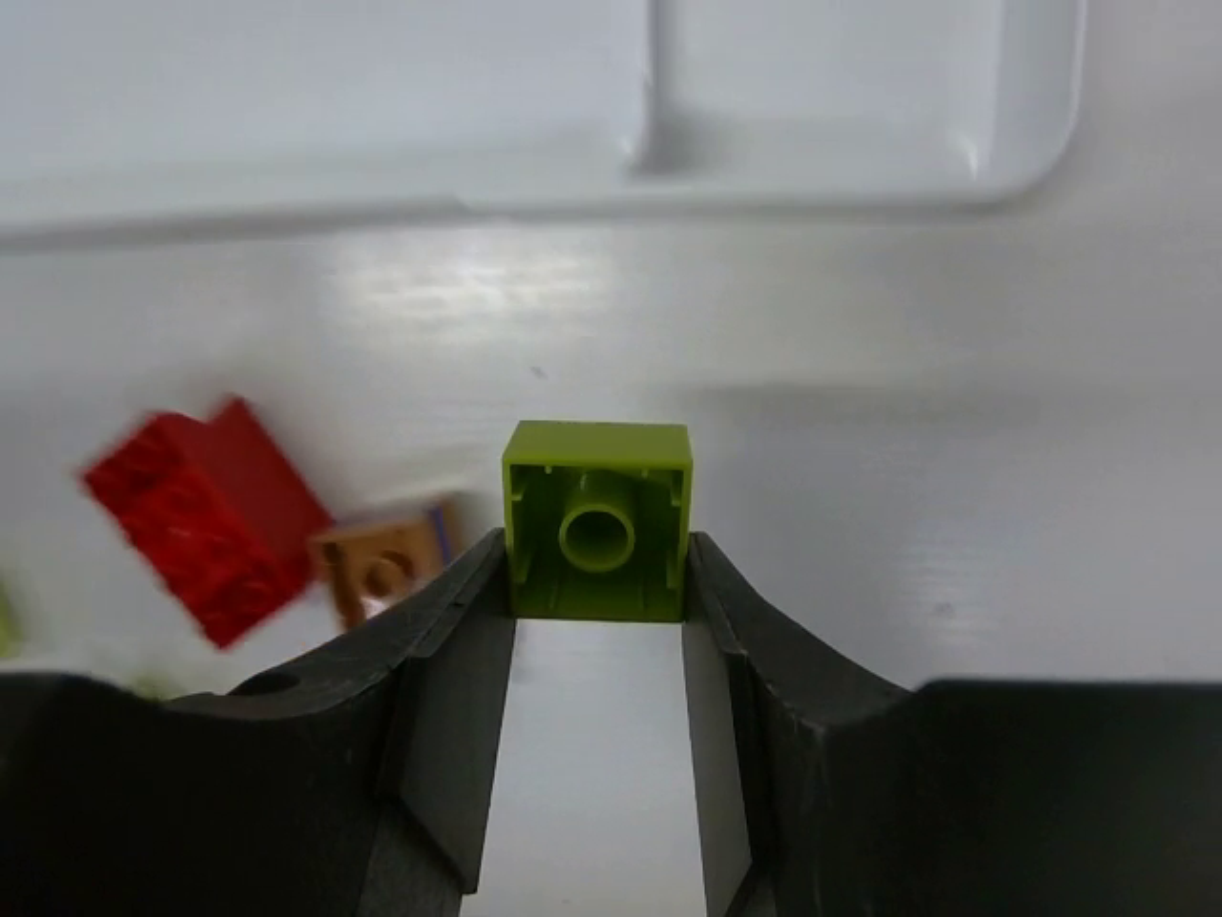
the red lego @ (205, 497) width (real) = 6 cm
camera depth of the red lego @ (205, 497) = 20 cm
